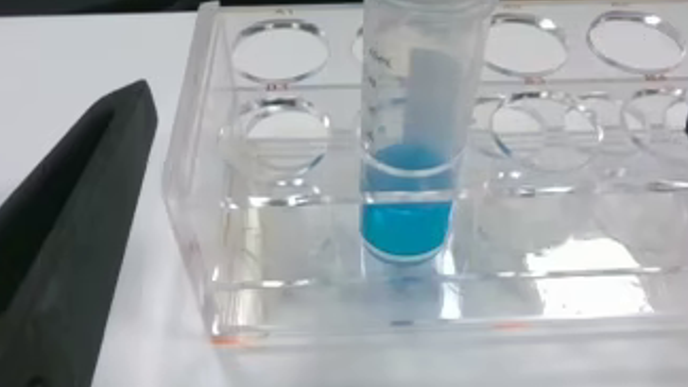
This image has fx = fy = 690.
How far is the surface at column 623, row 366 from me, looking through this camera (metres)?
About 0.210 metres.
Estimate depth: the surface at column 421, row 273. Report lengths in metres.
About 0.209 metres.
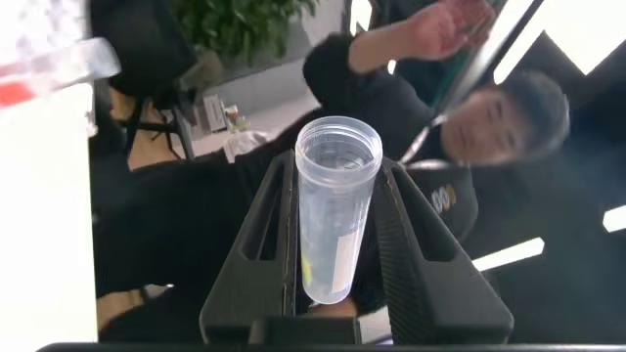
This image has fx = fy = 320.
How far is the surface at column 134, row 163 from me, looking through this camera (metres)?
About 2.235 metres.
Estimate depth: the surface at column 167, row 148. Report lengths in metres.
About 3.085 metres.
